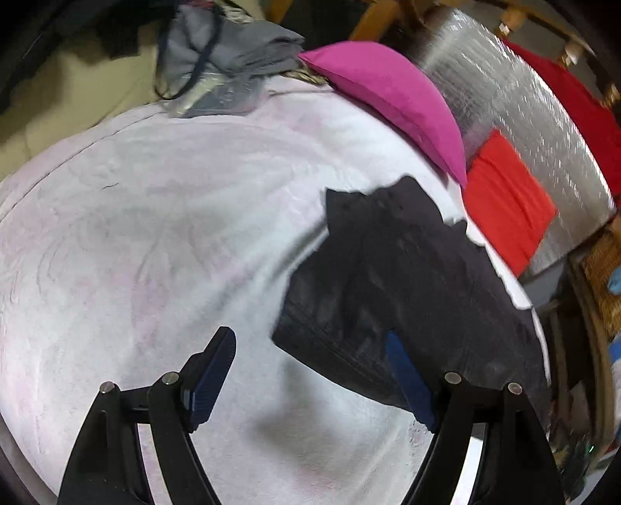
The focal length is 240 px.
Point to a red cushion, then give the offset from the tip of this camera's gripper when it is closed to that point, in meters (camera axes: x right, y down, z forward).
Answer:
(505,210), offset (0.612, -0.212, 0.418)

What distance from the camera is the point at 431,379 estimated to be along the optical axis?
7.0 cm

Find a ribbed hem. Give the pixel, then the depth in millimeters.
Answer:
(328, 355), 146 millimeters

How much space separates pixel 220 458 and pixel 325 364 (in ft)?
0.32

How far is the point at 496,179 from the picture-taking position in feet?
1.80

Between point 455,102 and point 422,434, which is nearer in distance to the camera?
point 422,434

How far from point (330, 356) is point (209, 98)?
15.66 inches

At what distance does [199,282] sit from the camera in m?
0.17

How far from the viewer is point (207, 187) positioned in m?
0.22

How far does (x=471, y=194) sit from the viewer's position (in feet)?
1.83

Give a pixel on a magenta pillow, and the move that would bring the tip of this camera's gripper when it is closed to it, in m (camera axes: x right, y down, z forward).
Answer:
[388,93], offset (0.140, -0.344, 0.197)

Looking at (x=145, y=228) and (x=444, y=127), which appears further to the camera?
(x=444, y=127)

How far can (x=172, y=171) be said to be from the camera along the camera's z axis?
8.59 inches

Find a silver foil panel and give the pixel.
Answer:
[524, 117]

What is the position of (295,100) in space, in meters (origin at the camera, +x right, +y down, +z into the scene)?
(-0.028, -0.320, 0.380)

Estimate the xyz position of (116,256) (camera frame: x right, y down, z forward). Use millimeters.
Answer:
(-159, -8, 148)

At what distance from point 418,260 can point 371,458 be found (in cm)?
19.0

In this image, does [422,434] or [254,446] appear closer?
[254,446]

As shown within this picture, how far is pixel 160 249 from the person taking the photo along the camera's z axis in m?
0.17

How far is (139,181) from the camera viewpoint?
0.635 feet

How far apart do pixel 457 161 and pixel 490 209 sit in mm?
335
